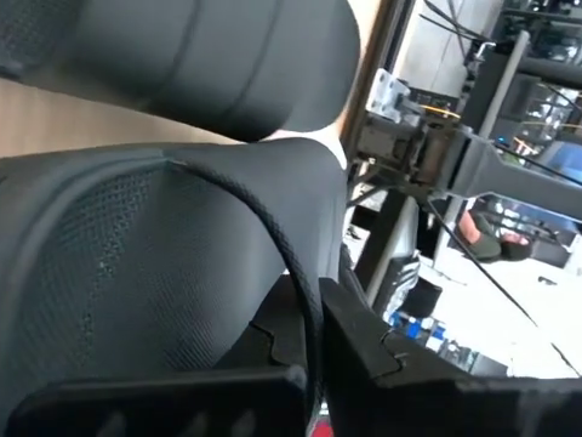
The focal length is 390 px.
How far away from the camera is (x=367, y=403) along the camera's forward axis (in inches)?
2.49

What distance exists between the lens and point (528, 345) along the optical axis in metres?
4.793

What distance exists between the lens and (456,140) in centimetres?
44.4

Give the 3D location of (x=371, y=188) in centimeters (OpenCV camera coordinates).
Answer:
(11.1, -4.1, 55.3)

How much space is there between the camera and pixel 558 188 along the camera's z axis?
473mm

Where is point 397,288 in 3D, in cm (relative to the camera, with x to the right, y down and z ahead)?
(22.6, 14.9, 84.9)

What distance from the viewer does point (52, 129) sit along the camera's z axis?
0.396ft

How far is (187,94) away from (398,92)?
1.701 feet

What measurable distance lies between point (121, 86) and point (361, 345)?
76mm

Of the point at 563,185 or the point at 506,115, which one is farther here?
the point at 506,115

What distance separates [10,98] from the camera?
0.107 meters

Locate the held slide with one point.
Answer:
(112, 244)

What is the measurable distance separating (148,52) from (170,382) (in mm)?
71

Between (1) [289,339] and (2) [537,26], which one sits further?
(2) [537,26]

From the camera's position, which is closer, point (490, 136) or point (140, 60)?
point (140, 60)

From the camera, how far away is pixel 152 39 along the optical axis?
0.265ft

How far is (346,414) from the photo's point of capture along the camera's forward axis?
0.247 feet

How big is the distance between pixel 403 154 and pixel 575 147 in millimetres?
480
